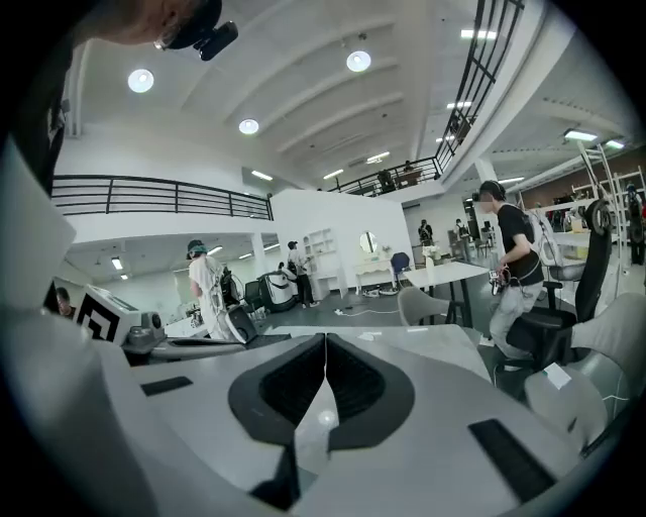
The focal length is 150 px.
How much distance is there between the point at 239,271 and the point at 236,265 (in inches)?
13.72

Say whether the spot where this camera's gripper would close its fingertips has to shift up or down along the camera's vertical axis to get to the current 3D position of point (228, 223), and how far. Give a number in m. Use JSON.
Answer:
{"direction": "up", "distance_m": 0.976}

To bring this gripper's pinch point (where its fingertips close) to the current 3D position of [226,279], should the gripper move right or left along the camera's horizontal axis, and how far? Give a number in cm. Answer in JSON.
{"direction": "left", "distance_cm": 99.4}

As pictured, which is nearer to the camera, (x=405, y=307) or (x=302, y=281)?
(x=405, y=307)

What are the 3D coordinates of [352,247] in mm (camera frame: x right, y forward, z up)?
(701, 4086, 293)

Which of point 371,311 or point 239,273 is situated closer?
point 371,311

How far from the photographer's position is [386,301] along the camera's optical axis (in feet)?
9.546

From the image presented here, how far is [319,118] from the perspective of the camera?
14.902ft

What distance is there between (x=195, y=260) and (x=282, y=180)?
240.89 inches

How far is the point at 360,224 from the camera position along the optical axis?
12.979 ft

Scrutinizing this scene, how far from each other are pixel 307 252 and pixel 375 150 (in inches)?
265.45

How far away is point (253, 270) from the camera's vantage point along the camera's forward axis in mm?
7896

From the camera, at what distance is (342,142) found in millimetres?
6024

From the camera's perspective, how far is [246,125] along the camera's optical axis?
3.036 meters

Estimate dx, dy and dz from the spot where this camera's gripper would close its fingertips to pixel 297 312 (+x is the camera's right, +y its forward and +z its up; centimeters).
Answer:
(-70.9, 342.8, -124.8)

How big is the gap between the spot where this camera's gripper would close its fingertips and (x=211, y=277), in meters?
1.606

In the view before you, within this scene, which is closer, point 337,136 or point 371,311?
point 371,311

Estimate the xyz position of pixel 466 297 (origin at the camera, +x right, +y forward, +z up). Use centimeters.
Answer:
(131.3, 111.3, -36.3)

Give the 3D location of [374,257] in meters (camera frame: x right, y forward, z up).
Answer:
(1.257, 3.887, 0.018)

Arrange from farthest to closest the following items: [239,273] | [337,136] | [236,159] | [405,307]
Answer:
[239,273] → [337,136] → [236,159] → [405,307]

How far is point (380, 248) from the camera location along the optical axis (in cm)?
382.4

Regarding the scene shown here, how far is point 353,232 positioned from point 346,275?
1.191 m

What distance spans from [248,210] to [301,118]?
3.913m

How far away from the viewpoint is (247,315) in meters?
1.547

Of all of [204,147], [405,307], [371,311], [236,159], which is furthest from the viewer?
[236,159]

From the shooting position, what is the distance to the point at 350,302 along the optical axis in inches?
132.77

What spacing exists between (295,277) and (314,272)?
698 mm
